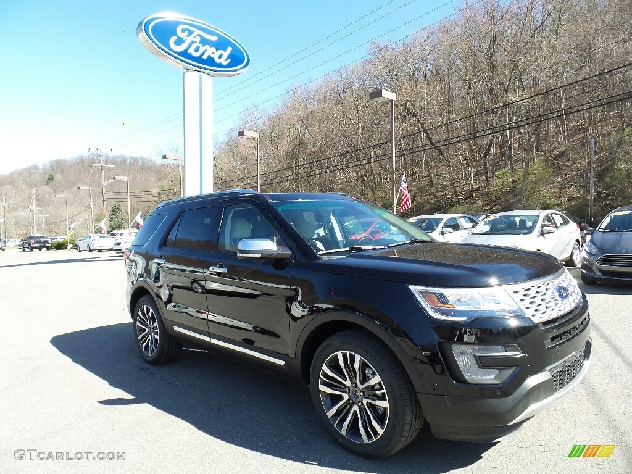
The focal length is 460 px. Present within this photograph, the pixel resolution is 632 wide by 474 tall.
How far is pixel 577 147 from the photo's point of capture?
103ft

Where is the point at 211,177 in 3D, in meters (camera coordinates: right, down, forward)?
(-4.04, -2.30, 17.64)

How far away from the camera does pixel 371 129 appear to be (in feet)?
129

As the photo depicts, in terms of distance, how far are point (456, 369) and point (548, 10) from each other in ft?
118

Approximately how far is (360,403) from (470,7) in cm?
3612

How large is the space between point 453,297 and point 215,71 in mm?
16846

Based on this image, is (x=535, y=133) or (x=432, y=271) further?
(x=535, y=133)

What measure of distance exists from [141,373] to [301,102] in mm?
46783

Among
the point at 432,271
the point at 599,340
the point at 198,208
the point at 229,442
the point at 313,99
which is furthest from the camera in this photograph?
the point at 313,99

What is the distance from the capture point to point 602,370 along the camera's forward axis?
4531 mm

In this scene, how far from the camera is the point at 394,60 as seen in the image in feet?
122

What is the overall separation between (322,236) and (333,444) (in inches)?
59.7

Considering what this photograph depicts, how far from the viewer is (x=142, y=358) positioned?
5383 millimetres

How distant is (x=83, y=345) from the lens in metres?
6.14

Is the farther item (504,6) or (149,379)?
(504,6)

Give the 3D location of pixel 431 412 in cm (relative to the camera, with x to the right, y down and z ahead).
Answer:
(66, 101, 262)

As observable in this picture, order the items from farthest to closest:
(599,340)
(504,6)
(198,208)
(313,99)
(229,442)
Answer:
(313,99)
(504,6)
(599,340)
(198,208)
(229,442)

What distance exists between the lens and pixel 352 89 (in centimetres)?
4053

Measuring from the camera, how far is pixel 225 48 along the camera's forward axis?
57.3ft

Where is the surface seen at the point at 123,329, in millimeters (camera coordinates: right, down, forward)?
(-3003, 1441, 7129)

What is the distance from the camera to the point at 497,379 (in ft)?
8.35

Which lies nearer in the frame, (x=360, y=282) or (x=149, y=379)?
(x=360, y=282)

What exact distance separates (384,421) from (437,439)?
641 millimetres
